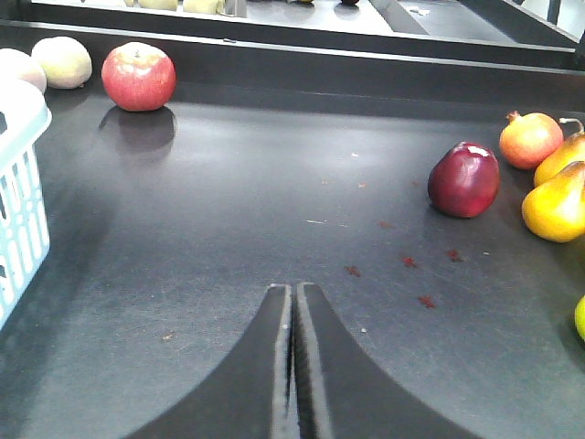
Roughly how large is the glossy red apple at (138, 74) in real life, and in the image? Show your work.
True size ≈ 9.8 cm
Endpoints: (138, 42), (138, 111)
Apparent size = 111 − 42 = 69 px
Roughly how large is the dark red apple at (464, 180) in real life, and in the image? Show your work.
True size ≈ 8.5 cm
Endpoints: (451, 214), (479, 144)
Apparent size = √((479 − 451)² + (214 − 144)²) = 75 px
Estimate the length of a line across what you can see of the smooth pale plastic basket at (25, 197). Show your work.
True size ≈ 17.1 cm
Endpoints: (25, 82), (25, 289)
Apparent size = 289 − 82 = 207 px
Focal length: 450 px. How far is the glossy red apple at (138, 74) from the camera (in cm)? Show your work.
Depth = focal length × true size ÷ apparent size = 450 × 9.8 ÷ 69 = 63.9 cm
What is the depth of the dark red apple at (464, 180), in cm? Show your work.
Depth = focal length × true size ÷ apparent size = 450 × 8.5 ÷ 75 = 51.0 cm
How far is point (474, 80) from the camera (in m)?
0.822
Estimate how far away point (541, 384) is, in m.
0.377
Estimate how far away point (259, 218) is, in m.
0.513
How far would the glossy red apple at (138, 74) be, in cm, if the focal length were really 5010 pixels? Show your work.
Depth = focal length × true size ÷ apparent size = 5010 × 9.8 ÷ 69 = 711.6 cm
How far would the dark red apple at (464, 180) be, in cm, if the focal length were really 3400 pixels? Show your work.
Depth = focal length × true size ÷ apparent size = 3400 × 8.5 ÷ 75 = 385.3 cm
